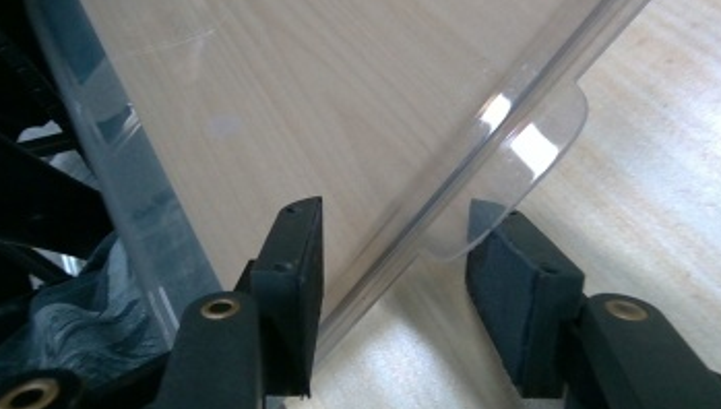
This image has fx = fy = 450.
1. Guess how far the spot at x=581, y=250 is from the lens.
Its depth is about 10.0 cm.
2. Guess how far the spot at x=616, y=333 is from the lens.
Its depth is about 6.1 cm.
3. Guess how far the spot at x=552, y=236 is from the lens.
Its depth is about 10.3 cm.
